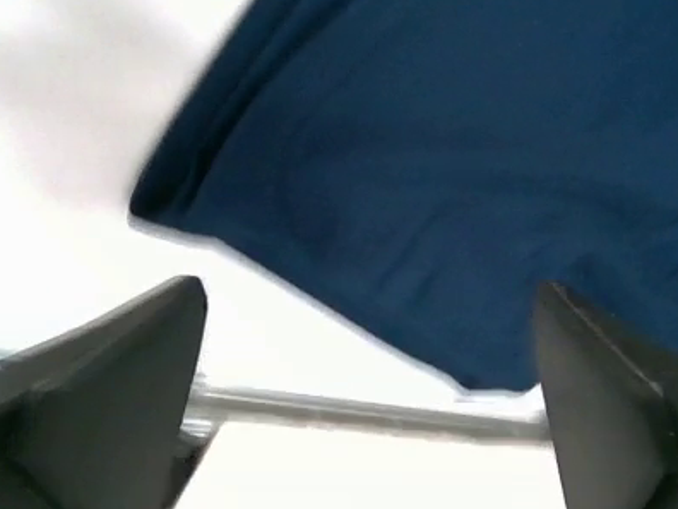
- the spot at pixel x=528, y=350 z distance from camera: 357 mm
- closer: the spot at pixel x=286, y=160 or the spot at pixel x=526, y=367: the spot at pixel x=286, y=160
- nearer of the spot at pixel x=161, y=158 and the spot at pixel x=77, y=347: the spot at pixel x=77, y=347
- the spot at pixel x=81, y=317 depth (from camera): 297 mm
- lens-to-spot at pixel x=389, y=321 distance: 330 mm
